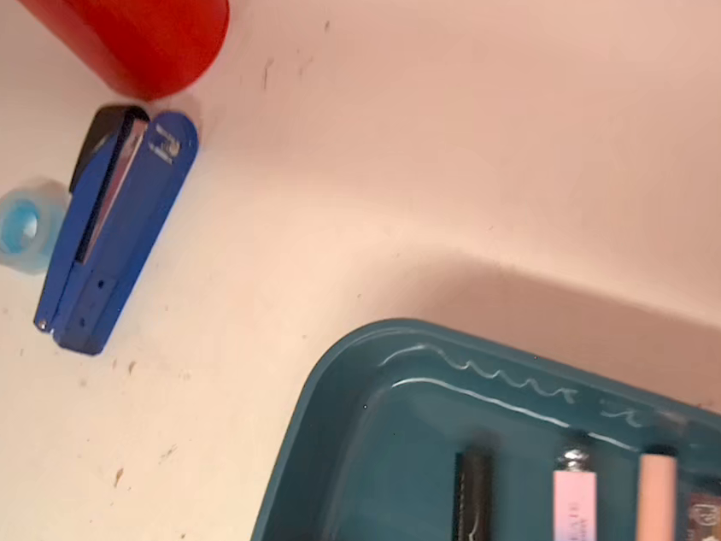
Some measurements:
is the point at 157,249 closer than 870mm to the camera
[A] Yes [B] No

[A]

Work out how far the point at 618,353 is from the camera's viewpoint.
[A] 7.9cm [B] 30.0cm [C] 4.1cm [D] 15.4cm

[B]

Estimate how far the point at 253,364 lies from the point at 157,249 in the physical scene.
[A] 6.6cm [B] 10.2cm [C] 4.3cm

[B]

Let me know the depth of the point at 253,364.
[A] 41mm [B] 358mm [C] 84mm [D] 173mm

[B]

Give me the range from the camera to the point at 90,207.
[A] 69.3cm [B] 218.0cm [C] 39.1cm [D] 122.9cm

[C]

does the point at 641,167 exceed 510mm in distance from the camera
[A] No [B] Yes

[A]

